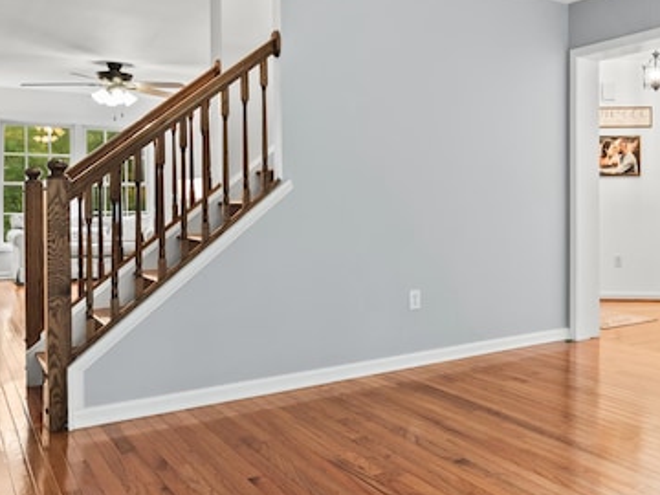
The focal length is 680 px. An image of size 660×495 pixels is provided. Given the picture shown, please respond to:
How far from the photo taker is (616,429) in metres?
3.05

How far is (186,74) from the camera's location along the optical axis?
860 cm

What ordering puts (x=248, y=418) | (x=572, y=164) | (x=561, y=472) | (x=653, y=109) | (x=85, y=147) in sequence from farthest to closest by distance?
(x=85, y=147) → (x=653, y=109) → (x=572, y=164) → (x=248, y=418) → (x=561, y=472)

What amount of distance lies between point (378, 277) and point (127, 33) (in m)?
3.87

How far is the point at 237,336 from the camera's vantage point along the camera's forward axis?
3.77 meters

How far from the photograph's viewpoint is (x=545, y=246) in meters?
5.00

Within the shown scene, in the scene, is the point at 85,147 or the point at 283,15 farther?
the point at 85,147

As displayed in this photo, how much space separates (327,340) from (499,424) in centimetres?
125

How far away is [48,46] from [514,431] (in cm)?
621

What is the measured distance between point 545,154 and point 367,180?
161cm

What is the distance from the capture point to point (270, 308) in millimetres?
3872

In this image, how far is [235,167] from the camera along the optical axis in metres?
4.87

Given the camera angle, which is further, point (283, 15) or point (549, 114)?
point (549, 114)

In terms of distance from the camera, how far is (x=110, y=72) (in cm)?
746

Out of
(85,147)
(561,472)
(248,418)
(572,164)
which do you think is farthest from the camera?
(85,147)

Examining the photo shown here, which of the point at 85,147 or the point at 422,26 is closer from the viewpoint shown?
the point at 422,26

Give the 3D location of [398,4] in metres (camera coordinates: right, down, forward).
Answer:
(0.44, -1.54, 4.29)

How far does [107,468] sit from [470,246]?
2768 millimetres

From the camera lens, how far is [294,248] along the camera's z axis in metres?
3.95

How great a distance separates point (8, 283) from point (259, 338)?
21.8ft

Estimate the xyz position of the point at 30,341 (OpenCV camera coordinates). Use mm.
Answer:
(-1800, 572, 4275)

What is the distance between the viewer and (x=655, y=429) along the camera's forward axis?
9.96 ft

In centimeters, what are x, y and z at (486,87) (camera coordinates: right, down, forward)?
(110, -112, 468)
